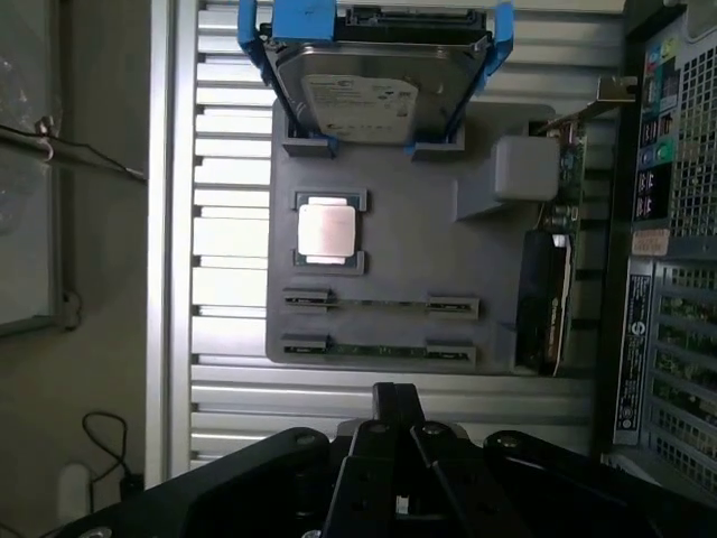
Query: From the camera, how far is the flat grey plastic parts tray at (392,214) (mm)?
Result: 339 millimeters
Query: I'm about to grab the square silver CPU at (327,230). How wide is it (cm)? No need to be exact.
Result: 4 centimeters
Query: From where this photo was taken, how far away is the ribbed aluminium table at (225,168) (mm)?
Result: 350 millimeters
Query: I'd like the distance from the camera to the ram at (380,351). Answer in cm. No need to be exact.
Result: 34 centimeters
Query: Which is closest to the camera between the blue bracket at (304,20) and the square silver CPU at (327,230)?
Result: The blue bracket
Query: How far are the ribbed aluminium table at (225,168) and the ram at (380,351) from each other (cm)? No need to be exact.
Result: 19 centimeters
